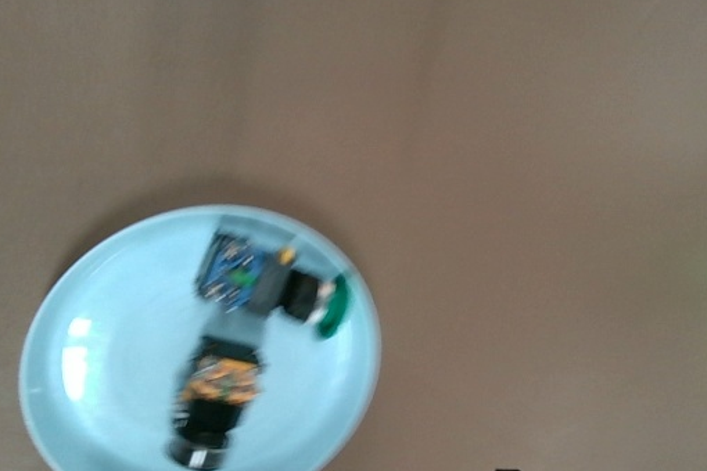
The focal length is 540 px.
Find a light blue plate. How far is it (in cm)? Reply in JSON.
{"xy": [115, 329], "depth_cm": 28.1}
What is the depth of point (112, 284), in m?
0.273
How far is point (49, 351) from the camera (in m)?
0.268
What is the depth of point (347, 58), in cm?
28.8
